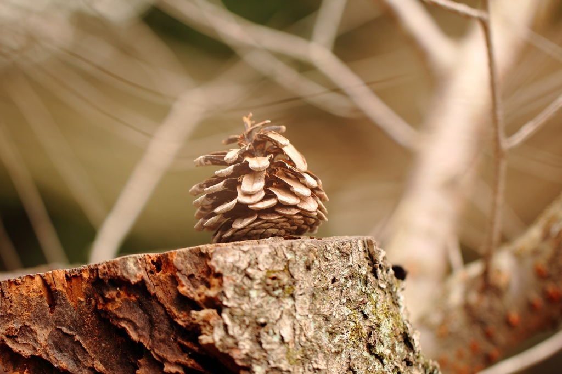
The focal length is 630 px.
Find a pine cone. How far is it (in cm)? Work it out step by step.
Position in the image: (259, 188)
Endpoints: (189, 192), (321, 184)
Size in pixels = sqrt((321 - 189)^2 + (192 - 184)^2) = 132 px
Actual size ≈ 5.0 cm
Depth = focal length * actual size / size in pixels = 630 * 5.0 / 132 = 23.9 cm
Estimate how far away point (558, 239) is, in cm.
32.2
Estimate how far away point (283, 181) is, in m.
0.24
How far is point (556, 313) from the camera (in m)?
0.34
